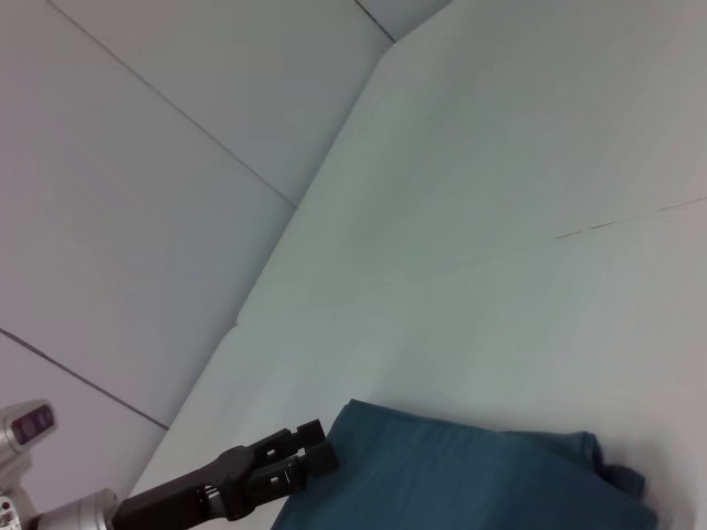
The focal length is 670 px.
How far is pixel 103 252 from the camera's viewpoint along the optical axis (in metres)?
0.85

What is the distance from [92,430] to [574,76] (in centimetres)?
67.1

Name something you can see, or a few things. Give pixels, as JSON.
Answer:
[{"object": "shirt", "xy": [465, 486]}]

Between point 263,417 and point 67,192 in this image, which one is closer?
point 263,417

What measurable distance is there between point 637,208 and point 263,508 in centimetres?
37.4

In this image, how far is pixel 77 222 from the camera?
833 mm

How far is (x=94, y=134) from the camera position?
0.85m

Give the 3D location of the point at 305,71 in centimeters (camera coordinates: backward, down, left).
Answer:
(-105.8, -31.0, 8.5)

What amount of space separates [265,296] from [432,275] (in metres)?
0.36

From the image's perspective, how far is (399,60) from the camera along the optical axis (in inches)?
42.08

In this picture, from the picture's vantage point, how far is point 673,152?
17.28 inches

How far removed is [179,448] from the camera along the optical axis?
0.79 meters

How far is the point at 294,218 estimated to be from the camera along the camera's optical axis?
99.5 cm

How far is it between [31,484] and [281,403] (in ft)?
1.12

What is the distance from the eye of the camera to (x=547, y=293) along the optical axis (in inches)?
17.64

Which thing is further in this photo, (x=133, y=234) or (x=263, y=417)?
(x=133, y=234)

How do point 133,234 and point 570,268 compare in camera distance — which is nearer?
point 570,268

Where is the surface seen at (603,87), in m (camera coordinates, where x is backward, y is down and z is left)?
(-0.554, -0.148, -0.200)
